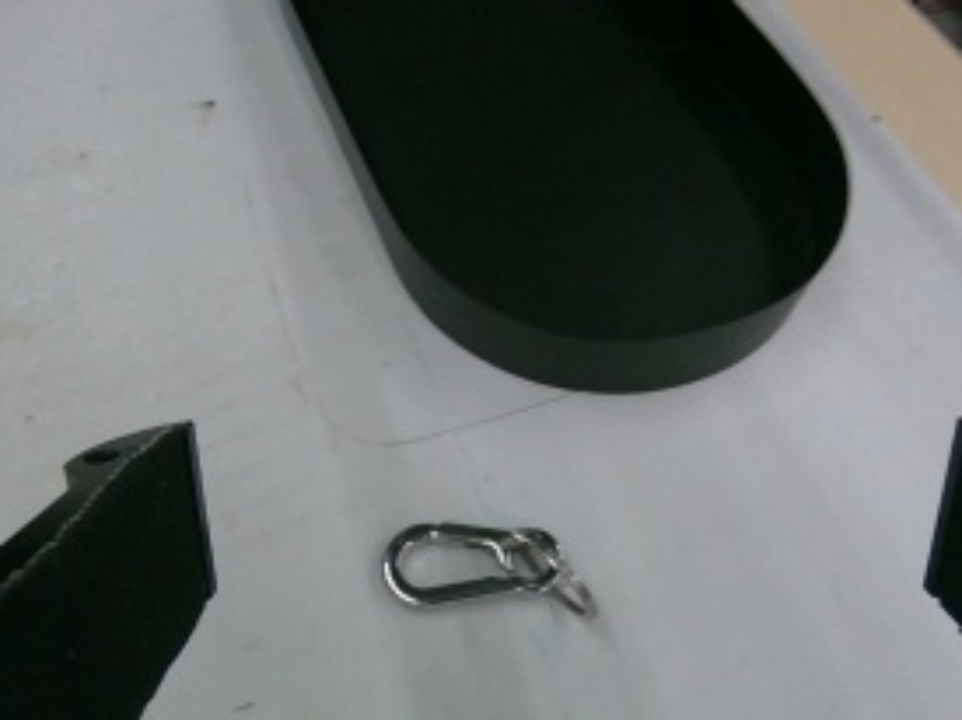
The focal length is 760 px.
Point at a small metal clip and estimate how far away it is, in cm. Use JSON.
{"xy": [526, 550], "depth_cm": 20.7}
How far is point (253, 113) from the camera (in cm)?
29.2
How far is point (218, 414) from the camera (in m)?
0.23
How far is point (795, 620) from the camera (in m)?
0.21
